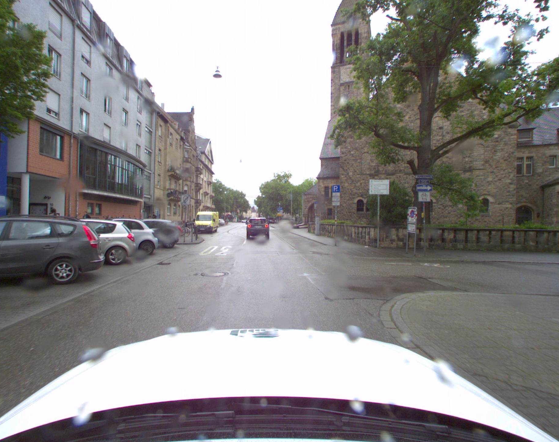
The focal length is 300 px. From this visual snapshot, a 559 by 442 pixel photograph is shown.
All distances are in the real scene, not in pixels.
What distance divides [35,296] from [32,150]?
1587cm

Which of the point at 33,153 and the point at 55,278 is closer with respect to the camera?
the point at 55,278

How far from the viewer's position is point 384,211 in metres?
31.4

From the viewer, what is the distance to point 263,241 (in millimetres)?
20340

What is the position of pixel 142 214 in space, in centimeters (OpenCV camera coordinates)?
(-1684, -79, 3446)

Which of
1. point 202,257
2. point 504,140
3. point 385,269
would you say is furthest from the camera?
point 504,140

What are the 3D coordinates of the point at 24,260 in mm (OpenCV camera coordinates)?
(-5579, 858, 5918)

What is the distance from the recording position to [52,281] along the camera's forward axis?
6.20m

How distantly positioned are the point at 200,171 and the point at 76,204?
153 ft

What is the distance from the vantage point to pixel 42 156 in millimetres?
17481

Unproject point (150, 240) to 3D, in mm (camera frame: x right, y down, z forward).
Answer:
(-5636, 843, 12221)

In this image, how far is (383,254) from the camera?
548 inches

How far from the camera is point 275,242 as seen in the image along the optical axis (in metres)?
19.8

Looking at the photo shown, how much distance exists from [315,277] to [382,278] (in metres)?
1.74

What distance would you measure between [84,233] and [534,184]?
128 feet

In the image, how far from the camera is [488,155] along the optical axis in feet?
102

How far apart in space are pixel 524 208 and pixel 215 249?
32647 mm

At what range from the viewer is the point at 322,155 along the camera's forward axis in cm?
4567

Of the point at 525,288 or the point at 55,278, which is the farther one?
the point at 525,288

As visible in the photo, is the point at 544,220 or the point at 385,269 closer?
the point at 385,269

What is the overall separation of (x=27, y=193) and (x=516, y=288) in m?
23.0

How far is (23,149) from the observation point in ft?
53.2

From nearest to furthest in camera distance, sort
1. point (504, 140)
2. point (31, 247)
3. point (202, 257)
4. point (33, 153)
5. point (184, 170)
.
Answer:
point (31, 247) < point (202, 257) < point (33, 153) < point (504, 140) < point (184, 170)
